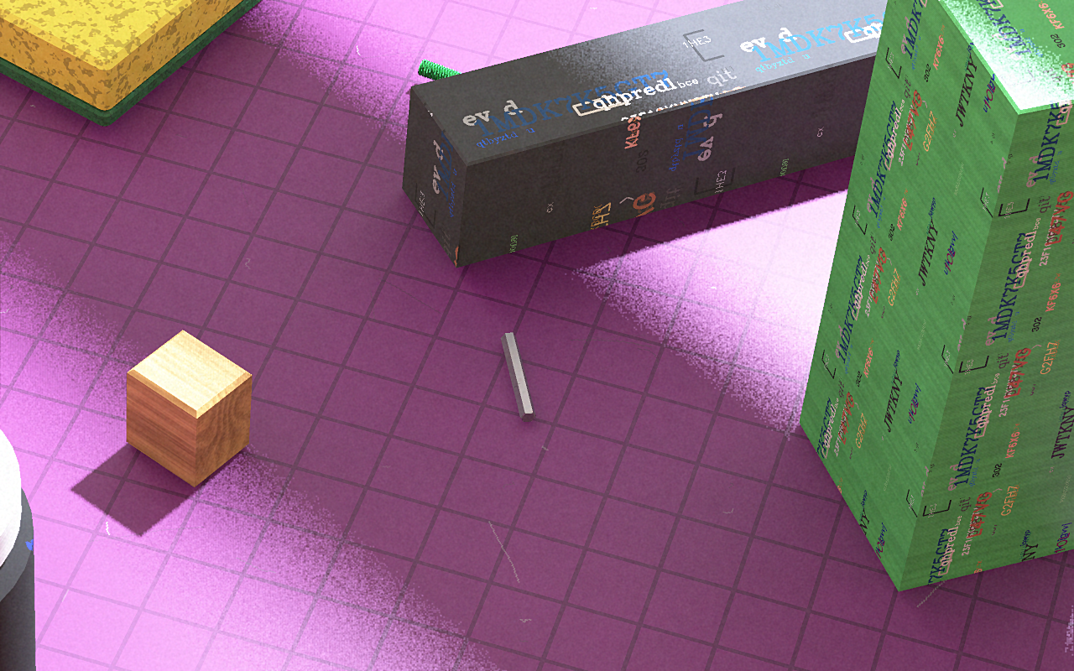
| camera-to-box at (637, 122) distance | 110 cm. |
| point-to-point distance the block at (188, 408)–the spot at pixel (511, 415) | 11 cm. |
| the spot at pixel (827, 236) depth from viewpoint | 114 cm. |
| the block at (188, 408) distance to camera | 101 cm. |
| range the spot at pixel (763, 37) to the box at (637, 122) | 6 cm. |
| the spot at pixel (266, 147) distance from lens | 115 cm. |
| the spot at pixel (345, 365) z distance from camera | 108 cm. |
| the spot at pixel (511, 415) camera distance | 107 cm. |
